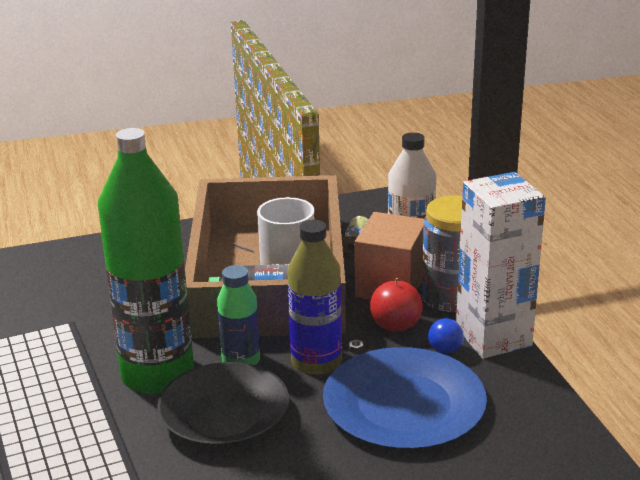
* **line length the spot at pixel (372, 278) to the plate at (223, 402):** 0.28m
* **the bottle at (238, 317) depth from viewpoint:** 1.28m
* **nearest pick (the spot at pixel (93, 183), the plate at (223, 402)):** the plate at (223, 402)
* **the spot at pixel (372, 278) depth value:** 1.43m
